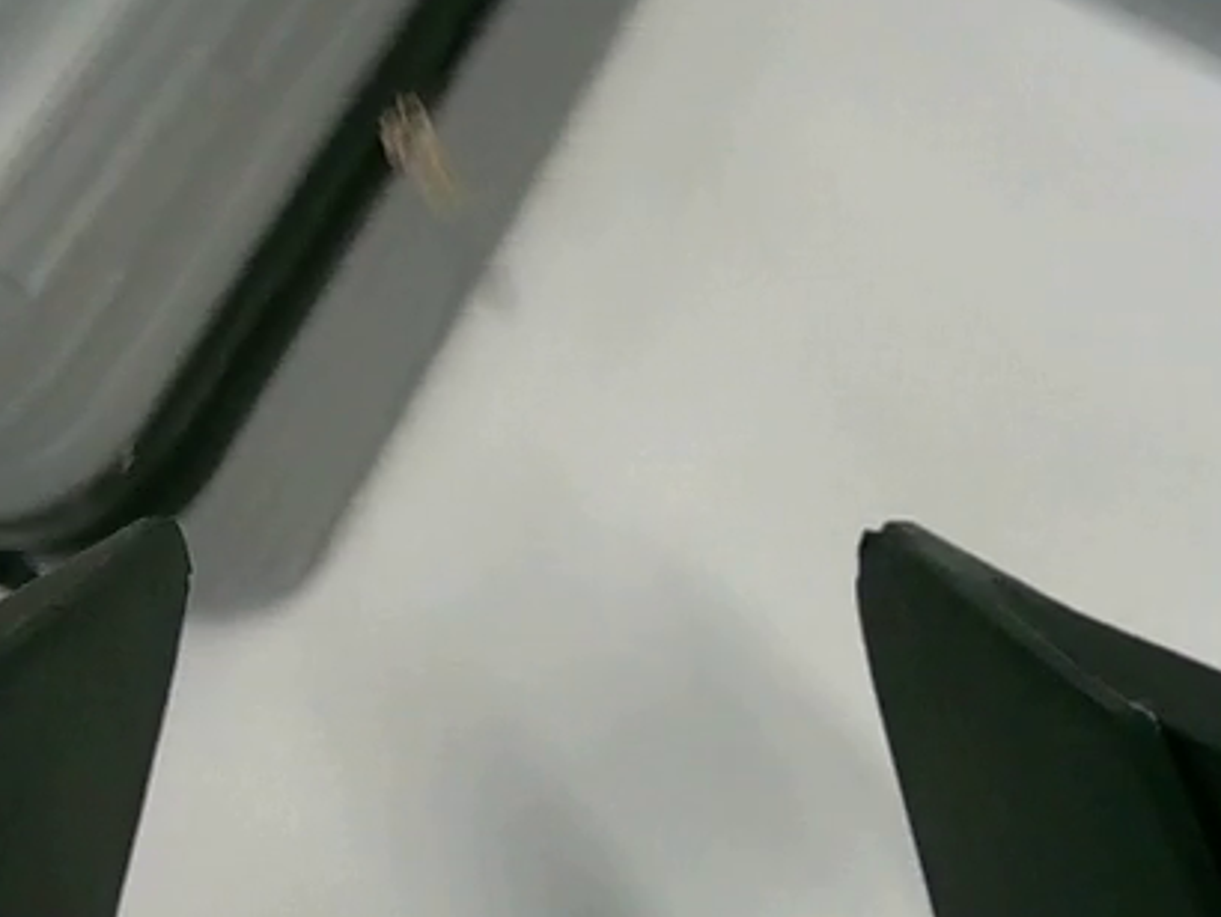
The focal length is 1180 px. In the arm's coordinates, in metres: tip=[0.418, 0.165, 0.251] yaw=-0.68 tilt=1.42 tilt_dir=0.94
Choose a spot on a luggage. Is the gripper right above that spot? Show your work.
Luggage: at (87, 40)
Going straight down, the gripper lands at: (762, 867)
Gap right in the image: about -0.130 m
Gap up in the image: about 0.173 m
Image right, in the arm's axes = (cos(yaw), sin(yaw)) = (cos(-0.68), sin(-0.68)) = (0.778, -0.629)
Image up, in the arm's axes = (-sin(yaw), cos(yaw)) = (0.629, 0.778)
Move = gap right * image right + gap up * image up = -0.130 * (0.778, -0.629) + 0.173 * (0.629, 0.778) = (0.008, 0.216) m
Target = tip + move = (0.418, 0.165) + (0.008, 0.216) = (0.426, 0.381) m
Length of the move = sqrt(0.008^2 + 0.216^2) = 0.216 m
Lined up (within 0.02 m)? 0.216 >= 0.02, so no
